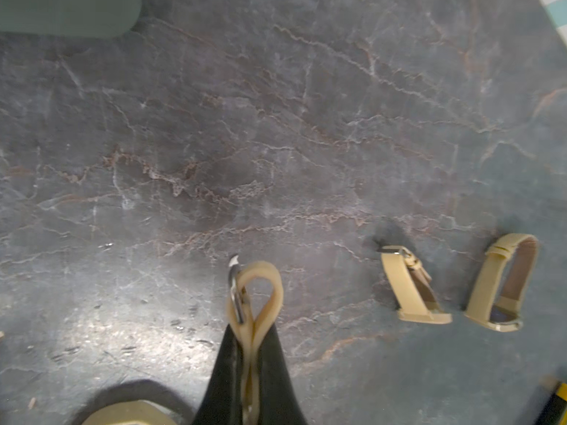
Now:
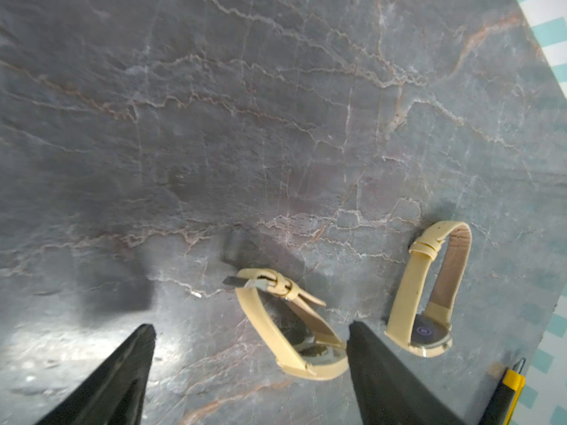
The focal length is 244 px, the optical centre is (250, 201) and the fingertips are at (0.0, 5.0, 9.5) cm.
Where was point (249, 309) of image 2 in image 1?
[393, 269]
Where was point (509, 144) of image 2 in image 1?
out of view
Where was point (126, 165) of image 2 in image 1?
[337, 175]
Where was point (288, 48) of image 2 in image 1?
[426, 109]
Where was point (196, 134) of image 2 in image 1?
[372, 159]
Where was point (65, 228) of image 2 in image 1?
[306, 207]
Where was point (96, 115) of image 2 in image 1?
[331, 147]
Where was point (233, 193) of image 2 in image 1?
[384, 197]
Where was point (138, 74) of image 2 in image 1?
[352, 125]
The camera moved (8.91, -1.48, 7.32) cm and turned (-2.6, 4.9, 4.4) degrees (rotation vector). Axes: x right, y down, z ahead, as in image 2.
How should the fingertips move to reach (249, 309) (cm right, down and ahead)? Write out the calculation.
Same point in image 1: (393, 269)
Lens distortion: small
With the camera's turn undone = (393, 269) rotated by (2.6, -4.9, -4.4) degrees = (369, 245)
Parallax in x = 369 - 249 = 120 px
Pixels from centre = 369 - 250 = 119 px
Depth = (focal length * move right - pixels from centre * move ahead) / parallax = (244 * 8.91 - 119 * 7.32) / 120 = (2174.04 - 871.08) / 120 = 1302.96 / 120 = 10.9 cm
Right of the camera ~ 0.0 cm
Down from the camera ~ 4.5 cm
From the fingertips = (right, down, depth) - fingertips = (0.0, 4.5, 10.9) - (0.0, 5.0, 9.5) = (0.0, -0.5, 1.4) cm
Would the fingertips close on that exact spot? maybe
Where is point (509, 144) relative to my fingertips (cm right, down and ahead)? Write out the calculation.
Same point in image 1: out of view, so can't triangulate
Estimated depth ~ 20.8 cm
Right of the camera ~ 22.2 cm
Down from the camera ~ -4.5 cm
From the fingertips = (right, down, depth) - fingertips = (22.2, -4.5, 20.8) - (0.0, 5.0, 9.5) = (22.2, -9.5, 11.3) cm
Would the fingertips close on that exact spot? no
